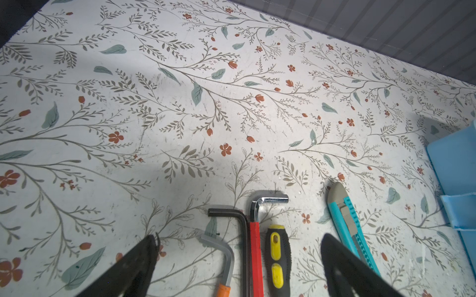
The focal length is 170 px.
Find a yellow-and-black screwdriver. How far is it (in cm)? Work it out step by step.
Location: (276, 242)
Endpoints: (265, 261), (291, 260)
Size in the image = sqrt((291 - 265)^2 + (261 - 260)^2) = 26 px
Real size: about 2.6 cm
Distance from the camera = focal length * real size / size in the image = 170 * 2.6 / 26 = 17.0 cm
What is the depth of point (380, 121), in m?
0.322
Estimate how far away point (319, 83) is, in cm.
32.4
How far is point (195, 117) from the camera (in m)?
0.229
